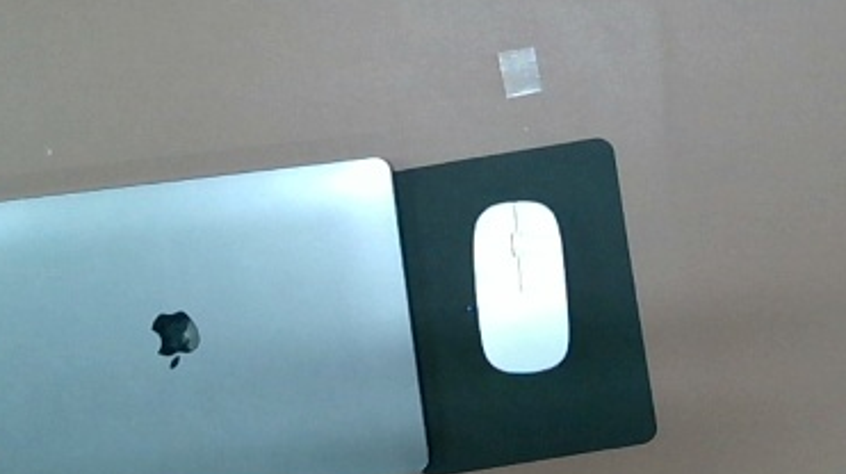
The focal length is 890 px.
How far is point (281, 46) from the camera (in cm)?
57.5
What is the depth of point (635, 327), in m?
0.587
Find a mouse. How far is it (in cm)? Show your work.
Position in the image: (521, 279)
Endpoints: (513, 201), (528, 373)
Size in the image = √((528 − 513)² + (373 − 201)²) = 173 px
Physical size ≈ 11.5 cm
Depth = focal length × physical size ÷ size in the image = 890 × 11.5 ÷ 173 = 59.2 cm
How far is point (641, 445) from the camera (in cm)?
59.4
